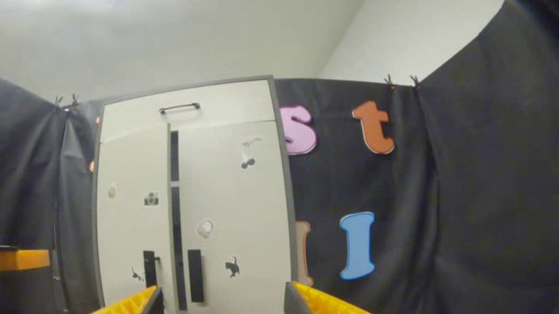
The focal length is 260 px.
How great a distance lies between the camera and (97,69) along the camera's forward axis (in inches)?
76.82

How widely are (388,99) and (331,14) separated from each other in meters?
1.482

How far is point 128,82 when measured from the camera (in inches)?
91.57

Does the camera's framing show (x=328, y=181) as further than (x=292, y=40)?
No

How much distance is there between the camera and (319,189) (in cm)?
98.1

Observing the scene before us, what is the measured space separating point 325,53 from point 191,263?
9.143 ft

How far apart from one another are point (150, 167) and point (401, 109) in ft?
3.860

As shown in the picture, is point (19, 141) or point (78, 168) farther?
point (78, 168)

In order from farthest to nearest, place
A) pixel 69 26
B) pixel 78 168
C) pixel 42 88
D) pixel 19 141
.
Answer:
pixel 42 88
pixel 69 26
pixel 78 168
pixel 19 141

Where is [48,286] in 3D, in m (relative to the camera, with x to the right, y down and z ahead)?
(-0.915, 0.596, 0.552)

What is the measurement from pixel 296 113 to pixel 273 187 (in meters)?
0.571

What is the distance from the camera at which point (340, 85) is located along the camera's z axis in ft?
3.904

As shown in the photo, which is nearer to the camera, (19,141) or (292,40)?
(19,141)

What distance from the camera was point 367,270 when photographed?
2.976 feet

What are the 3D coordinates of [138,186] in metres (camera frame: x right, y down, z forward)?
(-0.347, 0.078, 0.543)

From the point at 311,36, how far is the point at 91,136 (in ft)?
7.613

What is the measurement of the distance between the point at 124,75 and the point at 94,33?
29.12 inches

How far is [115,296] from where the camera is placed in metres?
0.433

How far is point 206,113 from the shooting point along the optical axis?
2.137 ft

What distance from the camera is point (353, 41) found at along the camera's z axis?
2151mm

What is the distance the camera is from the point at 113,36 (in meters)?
1.654

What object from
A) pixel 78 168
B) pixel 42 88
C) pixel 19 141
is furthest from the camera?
pixel 42 88

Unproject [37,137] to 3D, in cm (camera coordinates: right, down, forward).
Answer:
(-94.8, -13.5, 65.2)
